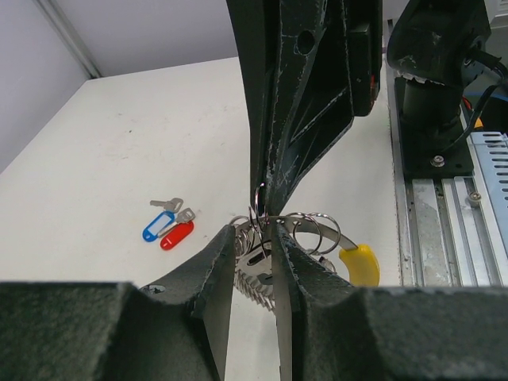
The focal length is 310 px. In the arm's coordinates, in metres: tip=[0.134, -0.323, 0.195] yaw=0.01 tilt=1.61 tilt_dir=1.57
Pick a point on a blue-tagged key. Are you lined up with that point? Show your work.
Blue-tagged key: at (164, 218)
Where the gripper would land, going straight down: (305, 342)
Gap right in the image: about -0.167 m
Gap up in the image: about 0.160 m
Image right, in the arm's axes = (cos(yaw), sin(yaw)) = (cos(0.01), sin(0.01)) = (1.000, 0.010)
Image up, in the arm's axes = (-sin(yaw), cos(yaw)) = (-0.010, 1.000)
Move = gap right * image right + gap up * image up = -0.167 * (1.000, 0.010) + 0.160 * (-0.010, 1.000) = (-0.169, 0.158) m
Goal = tip + move = (0.134, -0.323) + (-0.169, 0.158) = (-0.035, -0.165) m
Length of the move = sqrt((-0.169)^2 + 0.158^2) = 0.231 m
Lined up (within 0.02 m)? 0.231 >= 0.02, so no
